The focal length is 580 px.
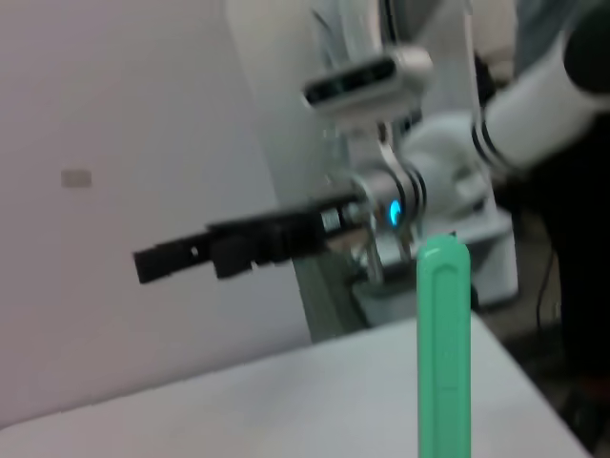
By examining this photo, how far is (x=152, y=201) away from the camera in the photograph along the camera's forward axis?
2.119 feet

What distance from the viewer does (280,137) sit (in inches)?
96.06

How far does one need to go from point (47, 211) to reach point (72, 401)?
23.8cm

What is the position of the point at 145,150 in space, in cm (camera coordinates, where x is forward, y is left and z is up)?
(62.7, 16.4, 8.8)

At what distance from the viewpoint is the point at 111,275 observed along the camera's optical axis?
2.181ft

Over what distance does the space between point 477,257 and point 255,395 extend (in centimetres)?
155.1

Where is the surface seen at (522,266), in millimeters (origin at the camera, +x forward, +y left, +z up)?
(2214, -851, -133)

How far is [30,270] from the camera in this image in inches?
25.54

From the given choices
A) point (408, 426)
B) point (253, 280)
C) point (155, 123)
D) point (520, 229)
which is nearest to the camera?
point (408, 426)

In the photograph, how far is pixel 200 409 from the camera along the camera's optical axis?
642mm

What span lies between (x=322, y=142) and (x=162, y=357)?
6.096 feet

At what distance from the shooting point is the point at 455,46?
180.9 cm

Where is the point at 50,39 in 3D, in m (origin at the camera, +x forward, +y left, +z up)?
(0.577, 0.244, 0.189)

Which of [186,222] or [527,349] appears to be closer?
[186,222]

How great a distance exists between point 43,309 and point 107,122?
0.228 metres

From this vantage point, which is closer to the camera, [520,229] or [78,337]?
[78,337]

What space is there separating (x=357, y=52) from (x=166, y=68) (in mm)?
1170

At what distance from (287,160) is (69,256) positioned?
1.866 m

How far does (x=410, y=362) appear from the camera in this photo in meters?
0.637

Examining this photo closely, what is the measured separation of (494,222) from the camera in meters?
2.026

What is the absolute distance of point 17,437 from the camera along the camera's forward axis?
0.673m

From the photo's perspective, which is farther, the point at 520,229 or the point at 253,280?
the point at 520,229

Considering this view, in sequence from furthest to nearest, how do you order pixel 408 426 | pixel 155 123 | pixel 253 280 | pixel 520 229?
pixel 520 229 → pixel 253 280 → pixel 155 123 → pixel 408 426
